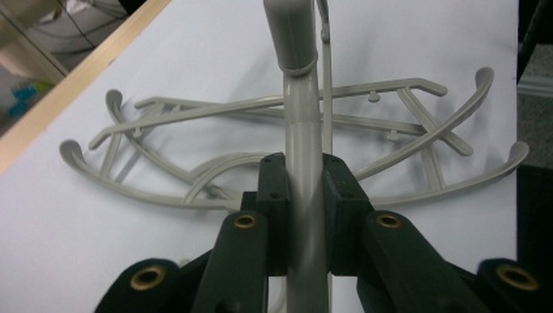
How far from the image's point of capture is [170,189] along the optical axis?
0.278 m

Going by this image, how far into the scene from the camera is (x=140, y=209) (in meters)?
0.271

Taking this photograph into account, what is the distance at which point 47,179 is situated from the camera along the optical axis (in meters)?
0.312

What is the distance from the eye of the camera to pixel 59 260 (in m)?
0.256

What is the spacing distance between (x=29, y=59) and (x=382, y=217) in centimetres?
190.7

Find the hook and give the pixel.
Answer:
(291, 35)

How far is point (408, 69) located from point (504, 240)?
0.189 m

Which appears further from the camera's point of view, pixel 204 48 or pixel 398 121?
pixel 204 48

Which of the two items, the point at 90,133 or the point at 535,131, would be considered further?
the point at 535,131

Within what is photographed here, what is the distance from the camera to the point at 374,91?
0.932ft

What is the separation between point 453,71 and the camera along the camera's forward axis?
0.973 ft

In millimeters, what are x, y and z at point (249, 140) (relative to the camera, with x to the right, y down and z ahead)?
(-28, -17, 294)

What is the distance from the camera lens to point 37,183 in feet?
1.023

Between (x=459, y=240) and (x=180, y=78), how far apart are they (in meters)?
0.345

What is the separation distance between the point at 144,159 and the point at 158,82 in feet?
0.391

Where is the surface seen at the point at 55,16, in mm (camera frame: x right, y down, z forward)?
(-1510, -960, 1918)

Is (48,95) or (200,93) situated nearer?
(200,93)

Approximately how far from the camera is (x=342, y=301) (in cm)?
20.2
